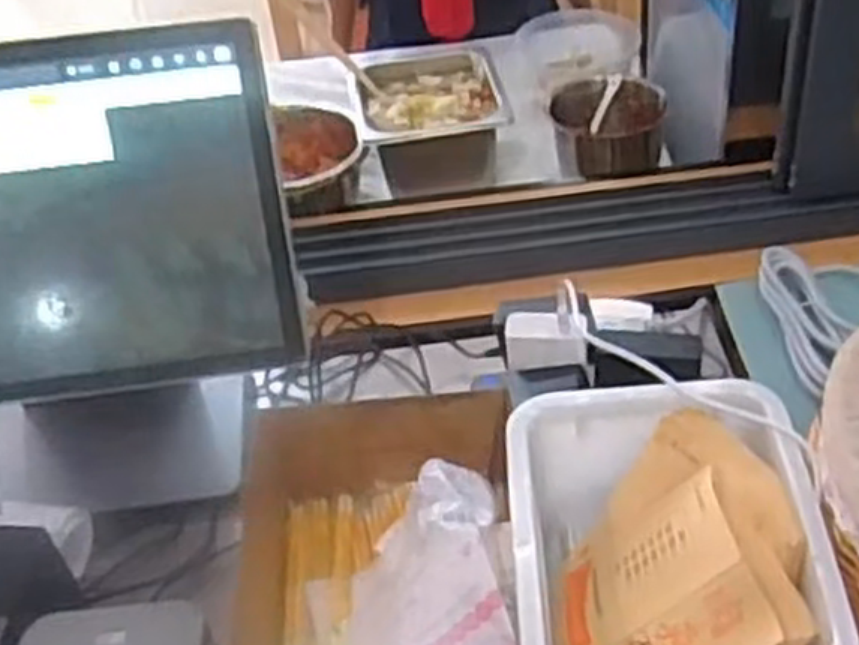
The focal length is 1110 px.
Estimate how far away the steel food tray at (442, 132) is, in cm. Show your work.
Edges: (438, 50), (438, 194)
True size ≈ 16.1 cm
Size in the image = 194 - 50 = 144 px
Distance from the camera = focal length * true size / size in the image = 1110 * 16.1 / 144 = 124.1 cm
